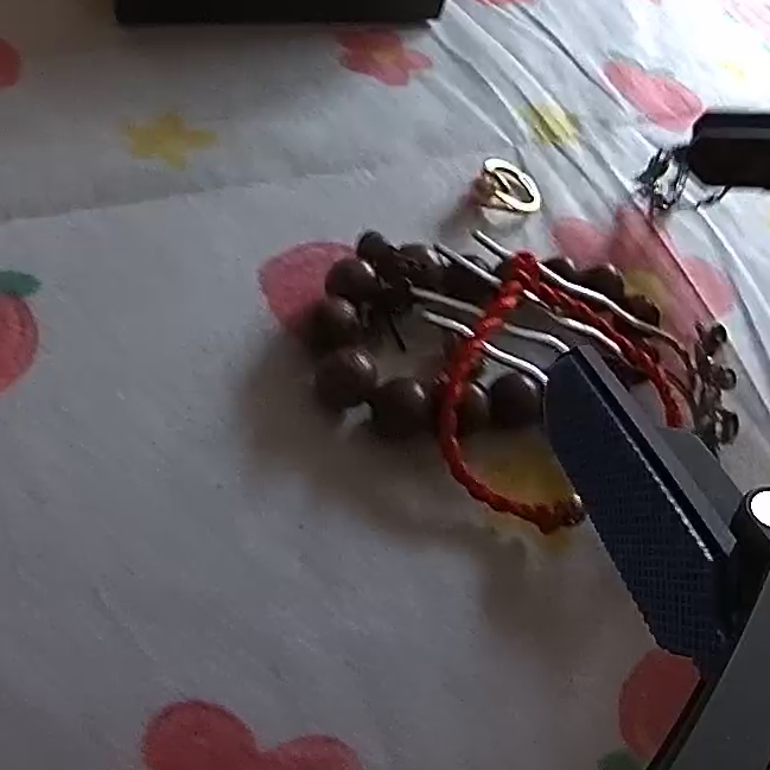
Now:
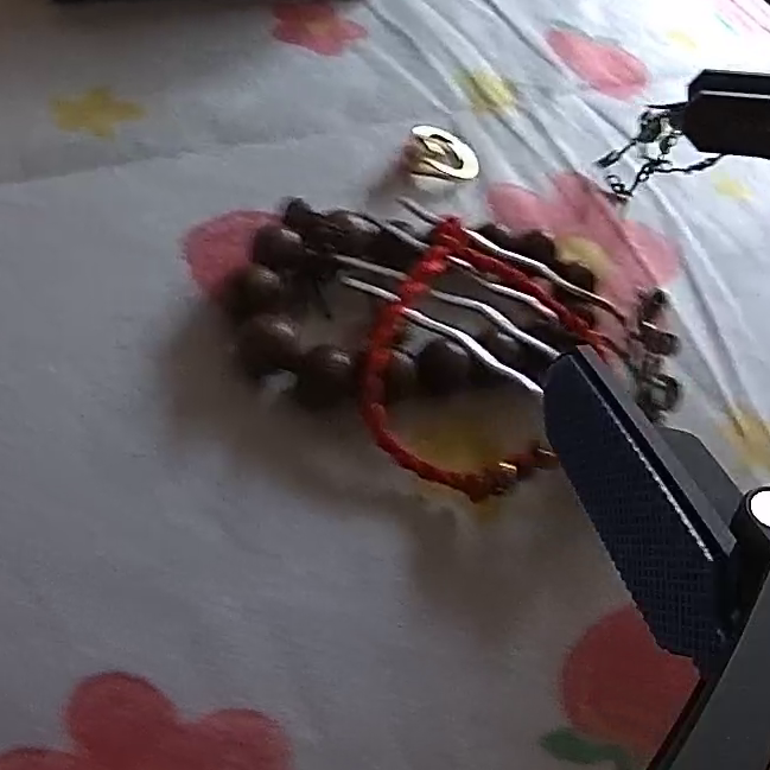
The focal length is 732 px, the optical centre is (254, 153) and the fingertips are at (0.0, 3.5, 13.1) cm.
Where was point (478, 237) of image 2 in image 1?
[548, 272]
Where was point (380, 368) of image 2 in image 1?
[456, 401]
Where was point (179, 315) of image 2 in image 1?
[258, 347]
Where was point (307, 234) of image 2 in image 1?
[384, 267]
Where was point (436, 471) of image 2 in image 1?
[508, 503]
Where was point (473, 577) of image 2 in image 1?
[542, 607]
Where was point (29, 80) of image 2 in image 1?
[95, 103]
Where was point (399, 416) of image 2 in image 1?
[473, 448]
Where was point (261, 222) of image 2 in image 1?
[338, 254]
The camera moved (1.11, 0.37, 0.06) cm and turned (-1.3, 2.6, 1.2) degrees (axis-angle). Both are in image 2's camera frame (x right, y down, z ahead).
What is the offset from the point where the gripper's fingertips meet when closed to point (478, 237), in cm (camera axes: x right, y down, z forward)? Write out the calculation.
Same point in image 1: (548, 272)
Lens distortion: too large to triangulate
Depth by eye ≈ 17.6 cm
Right of the camera ≈ 5.6 cm
Down from the camera ≈ 2.1 cm
From the fingertips = (right, down, depth) − fingertips = (5.6, 2.1, 17.6) − (0.0, 3.5, 13.1) = (5.6, -1.4, 4.5) cm
Between the fingers? no
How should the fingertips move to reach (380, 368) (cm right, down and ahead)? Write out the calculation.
Same point in image 1: (456, 401)
Lens distortion: too large to triangulate
Depth by eye ≈ 15.0 cm
Right of the camera ≈ 2.7 cm
Down from the camera ≈ 4.6 cm
From the fingertips = (right, down, depth) − fingertips = (2.7, 4.6, 15.0) − (0.0, 3.5, 13.1) = (2.7, 1.1, 1.9) cm
Between the fingers? no
